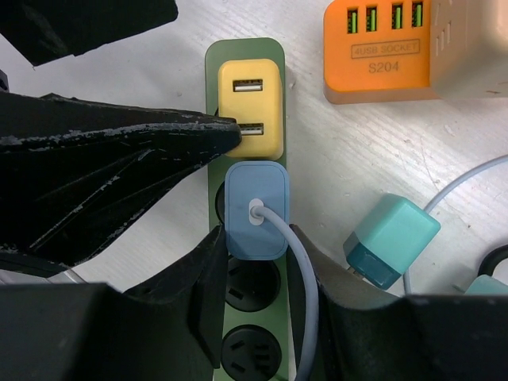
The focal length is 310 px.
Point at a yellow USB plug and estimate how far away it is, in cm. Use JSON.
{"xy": [249, 82], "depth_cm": 12.9}
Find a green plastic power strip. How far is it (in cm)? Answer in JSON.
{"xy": [272, 317], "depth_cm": 18.4}
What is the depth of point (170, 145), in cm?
10.4
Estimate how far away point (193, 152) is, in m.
0.114
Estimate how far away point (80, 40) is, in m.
0.150
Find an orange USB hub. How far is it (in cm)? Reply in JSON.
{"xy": [376, 41], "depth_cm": 15.8}
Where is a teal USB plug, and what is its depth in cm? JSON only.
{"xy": [395, 232], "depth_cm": 15.4}
